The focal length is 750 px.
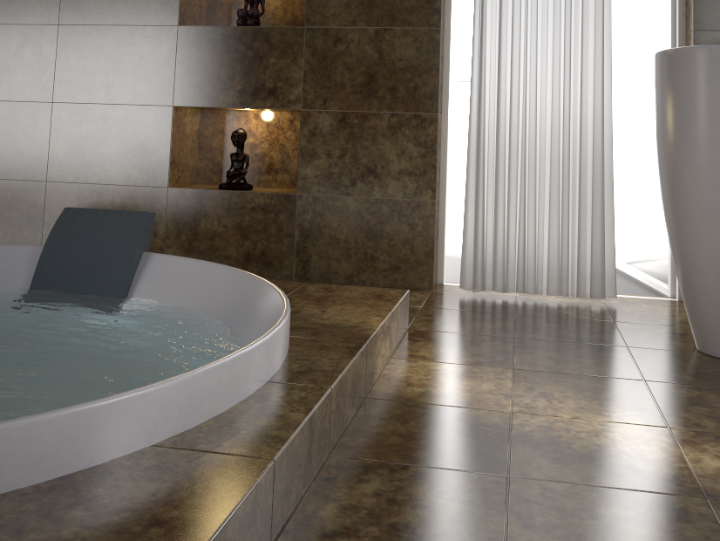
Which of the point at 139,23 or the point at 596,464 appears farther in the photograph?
the point at 139,23

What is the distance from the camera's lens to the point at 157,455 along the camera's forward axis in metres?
1.22

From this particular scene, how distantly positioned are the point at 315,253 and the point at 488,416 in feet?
5.22

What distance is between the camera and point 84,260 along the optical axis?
2.50m

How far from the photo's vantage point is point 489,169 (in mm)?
2993

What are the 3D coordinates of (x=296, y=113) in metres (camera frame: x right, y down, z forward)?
(-0.30, -0.71, 3.47)

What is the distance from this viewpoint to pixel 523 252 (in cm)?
300

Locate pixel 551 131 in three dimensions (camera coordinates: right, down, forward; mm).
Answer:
(756, -533, 2921)

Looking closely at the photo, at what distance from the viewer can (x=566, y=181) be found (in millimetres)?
2934

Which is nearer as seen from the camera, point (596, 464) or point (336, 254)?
point (596, 464)

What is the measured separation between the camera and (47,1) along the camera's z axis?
3.34m

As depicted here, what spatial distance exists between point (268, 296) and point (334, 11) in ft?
5.12

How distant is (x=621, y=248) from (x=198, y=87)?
2.22 metres

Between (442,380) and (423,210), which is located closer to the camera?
(442,380)

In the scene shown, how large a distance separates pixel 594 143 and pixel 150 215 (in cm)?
166

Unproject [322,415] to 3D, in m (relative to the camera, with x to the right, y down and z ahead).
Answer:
(-0.07, 0.25, 1.48)

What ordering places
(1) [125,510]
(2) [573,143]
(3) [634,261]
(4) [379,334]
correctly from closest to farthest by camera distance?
1. (1) [125,510]
2. (4) [379,334]
3. (2) [573,143]
4. (3) [634,261]

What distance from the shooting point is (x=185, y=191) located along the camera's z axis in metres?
3.33

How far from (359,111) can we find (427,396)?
5.07ft

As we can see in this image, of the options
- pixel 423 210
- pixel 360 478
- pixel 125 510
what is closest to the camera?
pixel 125 510

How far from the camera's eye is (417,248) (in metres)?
3.15

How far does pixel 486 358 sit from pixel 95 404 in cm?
129

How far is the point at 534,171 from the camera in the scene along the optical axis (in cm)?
295
